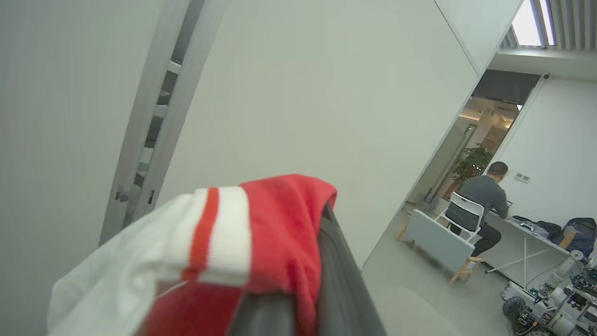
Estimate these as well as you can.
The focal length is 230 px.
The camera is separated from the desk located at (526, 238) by 2.6 metres.
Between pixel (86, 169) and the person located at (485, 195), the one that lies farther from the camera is the person located at (485, 195).
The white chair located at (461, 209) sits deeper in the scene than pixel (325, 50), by 2.0 metres.
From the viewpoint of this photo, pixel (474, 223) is 2.4 metres away.
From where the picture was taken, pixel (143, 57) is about 0.3 metres away.
